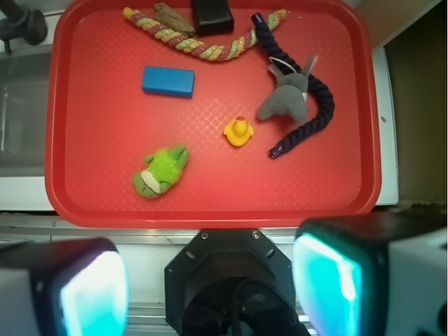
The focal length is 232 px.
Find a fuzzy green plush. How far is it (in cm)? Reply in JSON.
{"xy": [162, 173], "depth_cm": 24.8}
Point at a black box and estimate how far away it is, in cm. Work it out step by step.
Position in the image: (211, 17)
Edges: (192, 18), (233, 18)
Size in the image = 233 − 192 = 41 px
Real size ≈ 5.0 cm
Depth = focal length × real size / size in the image = 232 × 5.0 / 41 = 28.3 cm
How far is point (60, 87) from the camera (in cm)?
27.0
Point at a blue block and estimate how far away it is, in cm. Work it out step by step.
Position in the image: (169, 82)
Edges: (143, 78), (193, 84)
Size in the image = √((193 − 143)² + (84 − 78)²) = 50 px
Real size ≈ 6.0 cm
Depth = focal length × real size / size in the image = 232 × 6.0 / 50 = 27.8 cm
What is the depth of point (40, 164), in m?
0.275
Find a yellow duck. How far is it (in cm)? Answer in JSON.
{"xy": [238, 132], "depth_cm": 26.4}
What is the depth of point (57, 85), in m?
0.267
